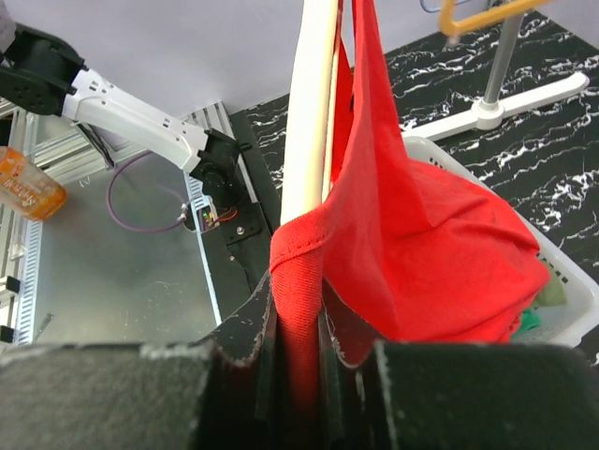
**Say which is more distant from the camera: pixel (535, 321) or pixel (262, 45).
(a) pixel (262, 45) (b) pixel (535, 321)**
a

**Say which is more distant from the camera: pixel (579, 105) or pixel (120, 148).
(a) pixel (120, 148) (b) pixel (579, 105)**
a

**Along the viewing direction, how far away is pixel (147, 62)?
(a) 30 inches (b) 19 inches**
a

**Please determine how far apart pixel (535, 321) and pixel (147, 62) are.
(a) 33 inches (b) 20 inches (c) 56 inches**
a

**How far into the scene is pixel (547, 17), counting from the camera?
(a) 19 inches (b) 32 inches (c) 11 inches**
b

